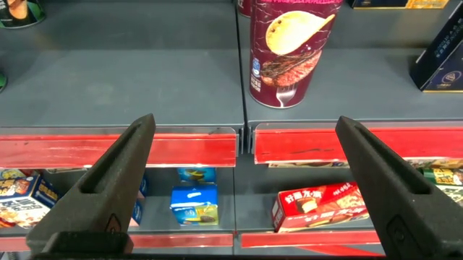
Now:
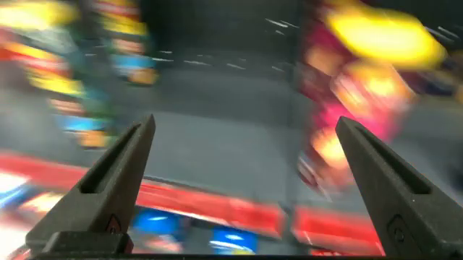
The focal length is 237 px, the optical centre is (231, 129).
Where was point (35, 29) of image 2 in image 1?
out of view
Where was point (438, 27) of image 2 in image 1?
out of view
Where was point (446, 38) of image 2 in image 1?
out of view
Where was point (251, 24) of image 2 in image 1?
out of view
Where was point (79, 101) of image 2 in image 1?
out of view
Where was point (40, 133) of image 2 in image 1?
out of view
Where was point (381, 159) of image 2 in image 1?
on the gripper
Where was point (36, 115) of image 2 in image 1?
out of view
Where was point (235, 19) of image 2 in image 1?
out of view
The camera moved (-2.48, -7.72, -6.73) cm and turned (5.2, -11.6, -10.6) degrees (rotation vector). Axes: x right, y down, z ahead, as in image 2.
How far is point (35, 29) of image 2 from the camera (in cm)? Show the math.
Same point in image 1: out of view, so can't triangulate
Estimated depth ≈ 25.0 cm
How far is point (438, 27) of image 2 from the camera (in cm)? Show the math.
Same point in image 1: out of view, so can't triangulate
Estimated depth ≈ 38.9 cm
